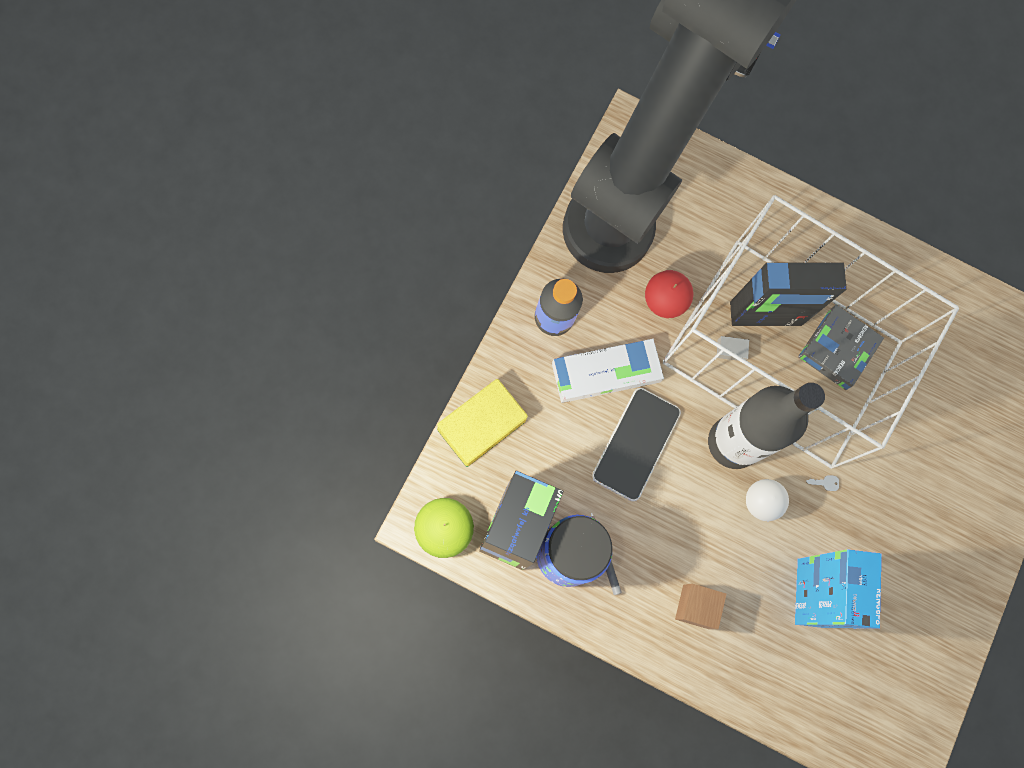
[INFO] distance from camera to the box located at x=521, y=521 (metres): 1.2
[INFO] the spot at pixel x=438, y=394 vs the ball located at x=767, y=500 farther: spot at pixel x=438, y=394
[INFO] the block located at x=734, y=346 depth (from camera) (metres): 1.5
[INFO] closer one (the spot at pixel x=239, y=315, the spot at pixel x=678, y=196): spot at pixel x=678, y=196
